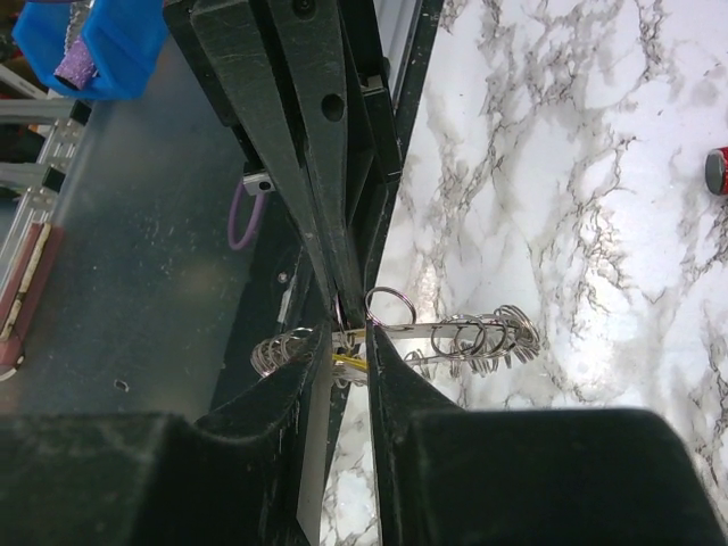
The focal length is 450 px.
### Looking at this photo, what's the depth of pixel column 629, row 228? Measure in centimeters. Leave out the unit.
39.7

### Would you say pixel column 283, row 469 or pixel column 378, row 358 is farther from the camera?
pixel column 378, row 358

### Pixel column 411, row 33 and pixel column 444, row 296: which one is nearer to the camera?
pixel column 444, row 296

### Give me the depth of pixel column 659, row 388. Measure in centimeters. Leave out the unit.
35.7

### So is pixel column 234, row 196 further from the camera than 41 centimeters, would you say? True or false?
true

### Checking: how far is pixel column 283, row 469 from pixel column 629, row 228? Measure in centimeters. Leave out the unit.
42.2

